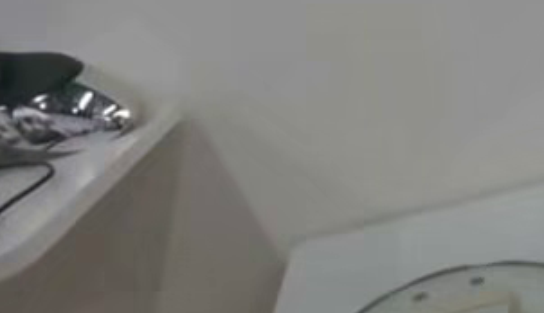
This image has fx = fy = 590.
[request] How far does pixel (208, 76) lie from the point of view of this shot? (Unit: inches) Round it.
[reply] 28 in
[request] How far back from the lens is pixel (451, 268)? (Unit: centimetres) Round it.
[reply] 56 cm
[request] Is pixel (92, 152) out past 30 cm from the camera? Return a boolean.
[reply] true
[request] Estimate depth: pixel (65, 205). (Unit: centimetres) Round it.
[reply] 48 cm
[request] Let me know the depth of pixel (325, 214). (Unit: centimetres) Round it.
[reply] 73 cm
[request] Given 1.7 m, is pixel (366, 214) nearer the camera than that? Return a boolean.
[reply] true
